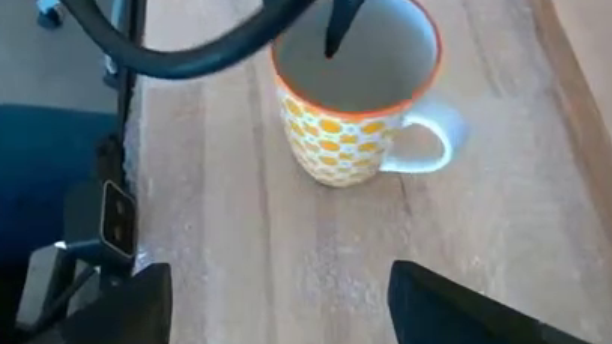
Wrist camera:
mug (x, y)	[357, 81]
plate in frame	NO.
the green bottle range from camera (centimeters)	Can't see any green bottle.
